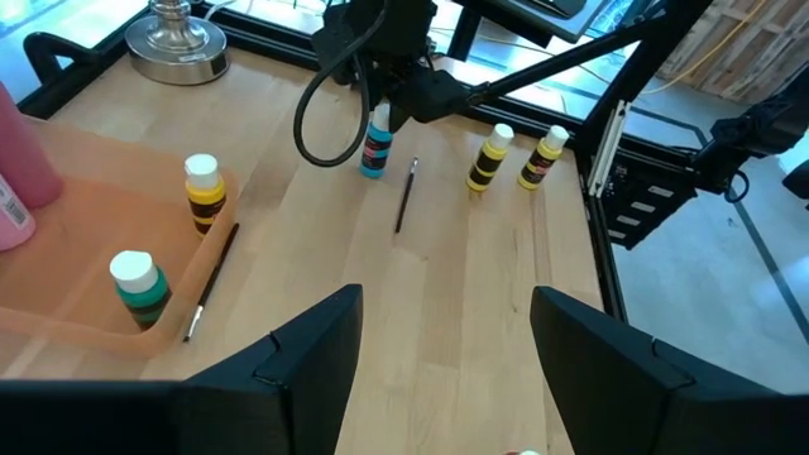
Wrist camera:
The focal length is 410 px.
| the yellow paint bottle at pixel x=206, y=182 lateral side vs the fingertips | Left. |
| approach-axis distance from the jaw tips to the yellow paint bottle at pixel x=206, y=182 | 26.7 cm. |
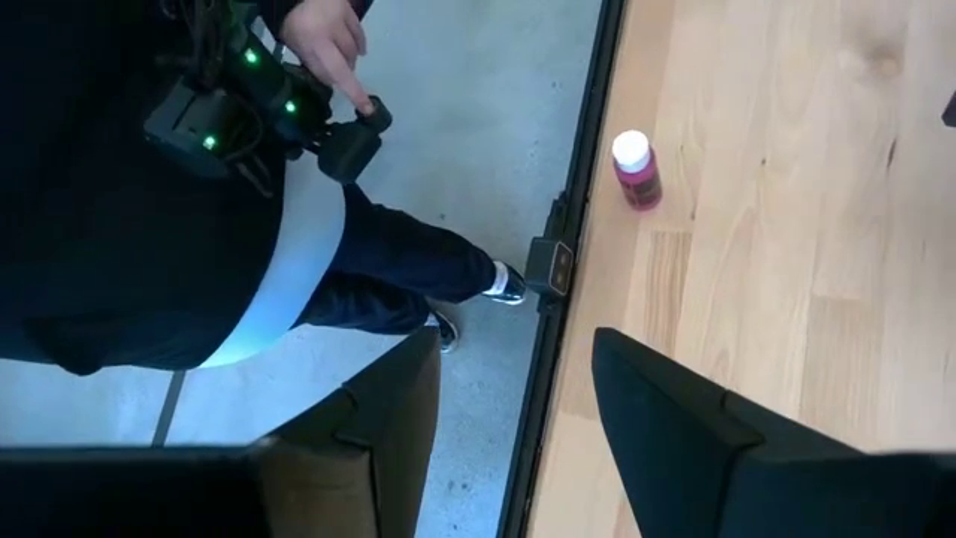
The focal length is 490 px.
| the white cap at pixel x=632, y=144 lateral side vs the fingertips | Right. |
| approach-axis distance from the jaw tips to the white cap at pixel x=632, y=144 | 28.7 cm. |
